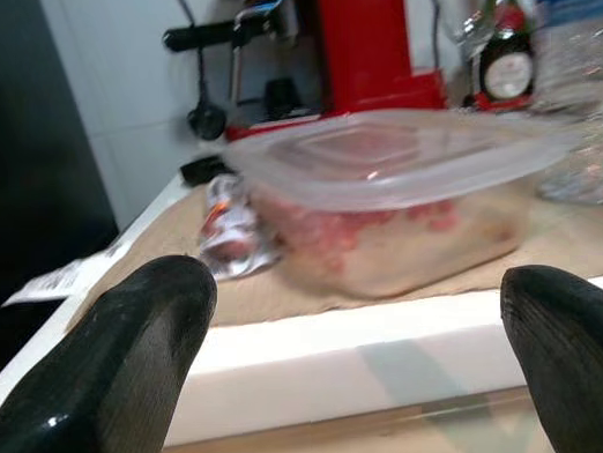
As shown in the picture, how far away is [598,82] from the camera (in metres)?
0.250

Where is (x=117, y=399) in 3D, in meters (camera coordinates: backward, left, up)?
(-0.062, 0.024, -0.023)

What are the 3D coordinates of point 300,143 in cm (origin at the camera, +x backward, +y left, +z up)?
(-28.6, 0.0, 5.0)

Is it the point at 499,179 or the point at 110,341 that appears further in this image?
the point at 499,179

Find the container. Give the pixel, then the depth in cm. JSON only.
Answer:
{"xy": [391, 197], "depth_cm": 16.8}

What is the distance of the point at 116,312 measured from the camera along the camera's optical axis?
0.229ft

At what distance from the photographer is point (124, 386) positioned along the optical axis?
6.3cm

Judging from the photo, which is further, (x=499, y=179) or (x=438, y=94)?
(x=438, y=94)

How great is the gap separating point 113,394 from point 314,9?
1.675 feet

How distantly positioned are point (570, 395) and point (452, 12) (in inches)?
24.02

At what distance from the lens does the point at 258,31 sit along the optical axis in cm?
53.8

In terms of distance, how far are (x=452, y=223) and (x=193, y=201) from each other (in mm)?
262

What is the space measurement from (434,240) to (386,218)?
1.16 inches

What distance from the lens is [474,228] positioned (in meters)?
0.201

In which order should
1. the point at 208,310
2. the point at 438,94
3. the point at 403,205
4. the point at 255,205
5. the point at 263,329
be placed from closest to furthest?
1. the point at 208,310
2. the point at 403,205
3. the point at 263,329
4. the point at 255,205
5. the point at 438,94

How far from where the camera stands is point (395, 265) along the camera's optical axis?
19.5 cm

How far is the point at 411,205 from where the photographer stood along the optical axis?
167 millimetres

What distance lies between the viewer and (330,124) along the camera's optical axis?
1.097ft
